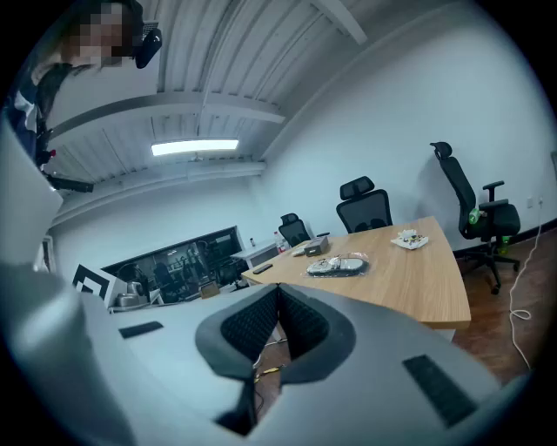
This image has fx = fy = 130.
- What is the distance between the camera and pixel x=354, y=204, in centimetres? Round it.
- 123 cm
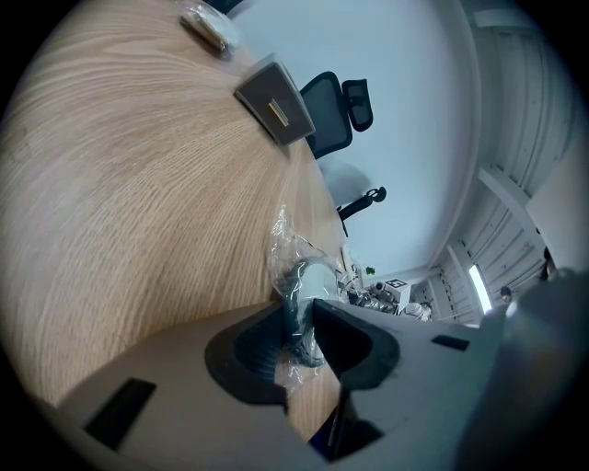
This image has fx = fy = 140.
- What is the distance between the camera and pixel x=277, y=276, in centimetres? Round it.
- 12 cm
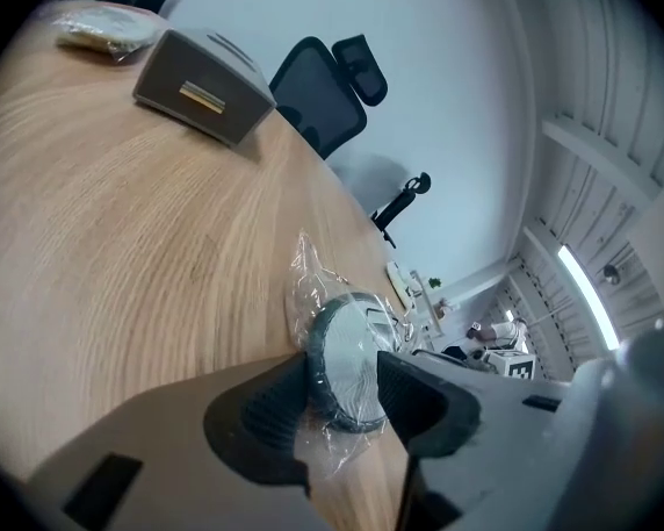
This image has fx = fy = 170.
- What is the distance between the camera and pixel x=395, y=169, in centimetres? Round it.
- 134 cm
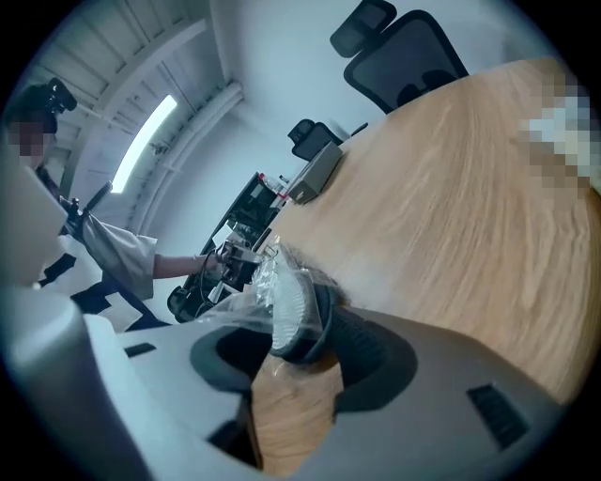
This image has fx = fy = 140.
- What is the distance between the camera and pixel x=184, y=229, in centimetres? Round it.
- 231 cm
